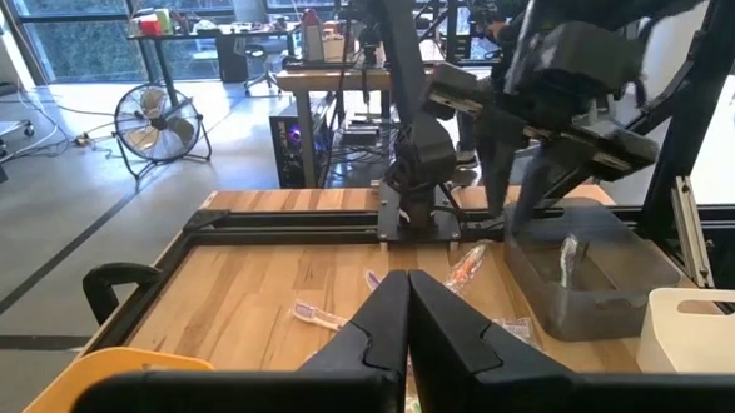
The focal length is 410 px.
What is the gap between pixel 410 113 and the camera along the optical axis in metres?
0.561

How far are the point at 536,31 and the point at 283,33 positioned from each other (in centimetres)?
385.9

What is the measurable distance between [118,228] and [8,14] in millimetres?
3733

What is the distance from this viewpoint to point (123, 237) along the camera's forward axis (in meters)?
2.357

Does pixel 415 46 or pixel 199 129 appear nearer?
pixel 415 46

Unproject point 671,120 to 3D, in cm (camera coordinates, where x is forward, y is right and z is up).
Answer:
(53.4, 41.0, 11.6)

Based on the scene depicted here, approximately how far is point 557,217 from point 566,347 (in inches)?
8.02

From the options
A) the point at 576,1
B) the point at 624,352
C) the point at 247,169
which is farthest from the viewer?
the point at 247,169

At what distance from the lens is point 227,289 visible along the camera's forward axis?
1.857ft

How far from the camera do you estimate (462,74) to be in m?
0.304

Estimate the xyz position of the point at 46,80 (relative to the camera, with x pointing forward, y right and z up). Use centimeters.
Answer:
(475.5, -373.0, 146.5)

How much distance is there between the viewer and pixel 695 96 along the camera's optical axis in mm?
510

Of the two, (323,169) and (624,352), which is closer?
(624,352)

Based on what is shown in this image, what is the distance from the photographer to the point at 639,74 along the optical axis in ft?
0.861

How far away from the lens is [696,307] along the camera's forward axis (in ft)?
1.371

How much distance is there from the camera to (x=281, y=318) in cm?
51.2

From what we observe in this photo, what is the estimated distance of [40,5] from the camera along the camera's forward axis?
437.2 centimetres

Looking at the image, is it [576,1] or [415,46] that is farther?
[415,46]

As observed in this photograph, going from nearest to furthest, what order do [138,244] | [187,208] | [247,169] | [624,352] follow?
[624,352], [138,244], [187,208], [247,169]

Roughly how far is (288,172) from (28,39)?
4138 millimetres

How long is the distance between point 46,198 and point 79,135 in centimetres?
97.7

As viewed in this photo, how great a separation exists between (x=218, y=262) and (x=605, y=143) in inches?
21.07

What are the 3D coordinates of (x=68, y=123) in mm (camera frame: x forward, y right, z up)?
(3938, -2888, 804)
